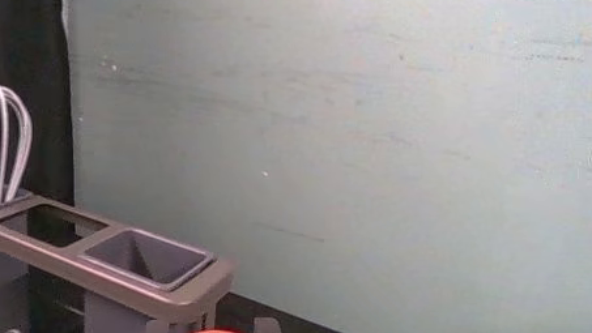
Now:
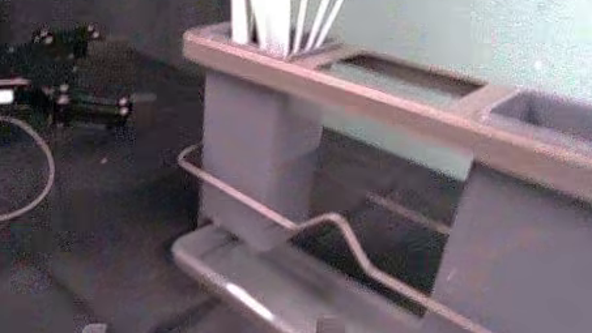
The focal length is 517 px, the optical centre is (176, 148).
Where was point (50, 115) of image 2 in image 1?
out of view
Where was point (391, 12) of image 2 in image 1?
[159, 134]
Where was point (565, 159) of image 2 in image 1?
[112, 283]
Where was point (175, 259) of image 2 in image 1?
out of view
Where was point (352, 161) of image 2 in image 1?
hidden
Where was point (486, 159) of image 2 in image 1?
[81, 285]
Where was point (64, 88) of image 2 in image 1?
out of view
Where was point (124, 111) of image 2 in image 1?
out of view
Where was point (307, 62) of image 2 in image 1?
out of view
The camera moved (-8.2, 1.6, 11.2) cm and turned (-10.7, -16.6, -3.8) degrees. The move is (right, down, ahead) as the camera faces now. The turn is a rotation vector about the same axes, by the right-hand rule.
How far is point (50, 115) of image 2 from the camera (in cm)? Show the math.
Match in image 1: out of view, so can't triangulate
Estimated depth ≈ 36.8 cm
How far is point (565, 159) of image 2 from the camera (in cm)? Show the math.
Match in image 1: (112, 283)
Lens distortion: small
With the camera's turn undone = (112, 283) rotated by (10.7, 16.6, 3.8) degrees = (257, 184)
Shift in x = 257 - 565 = -308 px
Pixels from centre = 257 - 176 = 81 px
Depth = (focal length × move right - pixels from centre × move ahead) / shift = (517 × (-8.2) - 81 × 11.2) / (-308) = (-4239.4 - 907.2) / (-308) = -5146.6 / (-308) = 16.7 cm
